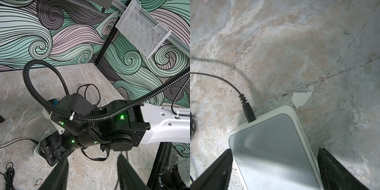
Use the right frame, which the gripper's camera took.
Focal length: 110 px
Robot, how far are your fingertips from the black plug at x=248, y=112?
1) 9.3 cm
2) 19.4 cm
3) 4.4 cm
4) 2.1 cm
3)
Sideways, where's the white switch at x=271, y=144 compared to the fingertips?
Left: 0.2 cm
